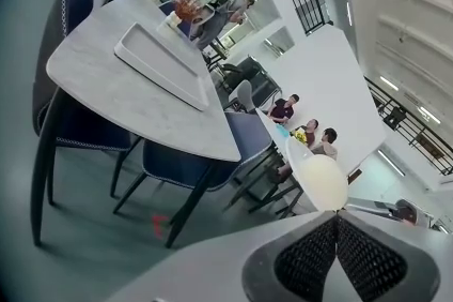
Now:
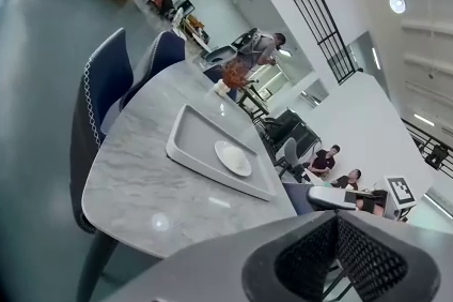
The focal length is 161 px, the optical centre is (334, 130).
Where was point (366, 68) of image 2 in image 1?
[337, 21]
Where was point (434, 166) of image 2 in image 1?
[391, 126]
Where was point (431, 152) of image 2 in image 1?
[389, 113]
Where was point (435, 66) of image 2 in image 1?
[406, 31]
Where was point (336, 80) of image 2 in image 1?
[303, 31]
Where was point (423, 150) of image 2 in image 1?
[383, 110]
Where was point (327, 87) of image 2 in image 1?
[293, 36]
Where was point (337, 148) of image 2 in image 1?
[296, 97]
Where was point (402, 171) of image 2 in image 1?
[359, 127]
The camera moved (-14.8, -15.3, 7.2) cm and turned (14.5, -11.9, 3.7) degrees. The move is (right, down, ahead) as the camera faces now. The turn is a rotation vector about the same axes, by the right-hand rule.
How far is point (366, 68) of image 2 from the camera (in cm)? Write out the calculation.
Match in image 1: (337, 21)
Lens distortion: too large to triangulate
Depth by eye: about 580.8 cm
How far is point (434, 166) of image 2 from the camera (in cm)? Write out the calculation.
Match in image 1: (391, 126)
Lens distortion: too large to triangulate
Depth by eye: about 426.9 cm
